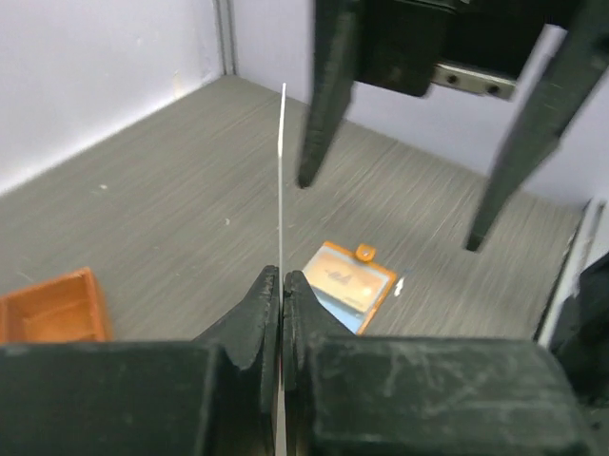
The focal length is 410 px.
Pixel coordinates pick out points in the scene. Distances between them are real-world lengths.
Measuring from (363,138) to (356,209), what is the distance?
18.4 centimetres

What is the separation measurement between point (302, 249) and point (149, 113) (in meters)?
0.434

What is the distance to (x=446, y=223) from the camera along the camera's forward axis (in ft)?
1.926

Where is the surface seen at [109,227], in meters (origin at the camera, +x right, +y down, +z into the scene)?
(-0.271, -0.001, 0.559)

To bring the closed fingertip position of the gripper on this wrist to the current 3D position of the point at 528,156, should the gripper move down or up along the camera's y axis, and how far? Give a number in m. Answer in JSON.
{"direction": "up", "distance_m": 0.045}

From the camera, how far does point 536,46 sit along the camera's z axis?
181 millimetres

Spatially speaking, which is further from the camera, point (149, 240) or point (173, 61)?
point (173, 61)

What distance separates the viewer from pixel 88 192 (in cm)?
60.6

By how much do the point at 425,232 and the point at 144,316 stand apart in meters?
0.380

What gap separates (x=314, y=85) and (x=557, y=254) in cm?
51.4

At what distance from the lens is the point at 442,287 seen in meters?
0.510

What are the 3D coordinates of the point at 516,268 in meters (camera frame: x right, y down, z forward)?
(0.270, 0.052, 0.535)

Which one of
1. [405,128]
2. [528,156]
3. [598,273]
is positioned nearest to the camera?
[528,156]

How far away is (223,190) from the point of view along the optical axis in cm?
61.9

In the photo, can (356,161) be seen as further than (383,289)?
Yes

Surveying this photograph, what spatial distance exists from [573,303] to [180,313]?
456 millimetres

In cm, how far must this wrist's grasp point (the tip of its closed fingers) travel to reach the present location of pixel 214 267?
38.5

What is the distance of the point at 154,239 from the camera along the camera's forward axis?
21.48 inches

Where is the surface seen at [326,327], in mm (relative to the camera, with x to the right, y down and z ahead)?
(5, 22, 92)

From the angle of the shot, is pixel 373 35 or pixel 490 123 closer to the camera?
pixel 373 35

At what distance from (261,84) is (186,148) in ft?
0.889

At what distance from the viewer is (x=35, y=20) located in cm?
55.8

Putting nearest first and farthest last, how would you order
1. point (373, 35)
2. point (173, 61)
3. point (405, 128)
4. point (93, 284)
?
point (373, 35)
point (93, 284)
point (405, 128)
point (173, 61)

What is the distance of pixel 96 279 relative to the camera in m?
0.467

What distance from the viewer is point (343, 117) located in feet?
0.660

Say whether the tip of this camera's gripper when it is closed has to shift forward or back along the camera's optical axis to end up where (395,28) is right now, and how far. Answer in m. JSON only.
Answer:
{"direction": "forward", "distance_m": 0.041}

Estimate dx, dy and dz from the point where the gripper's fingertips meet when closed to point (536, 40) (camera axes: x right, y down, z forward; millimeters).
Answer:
(108, -99, 30)
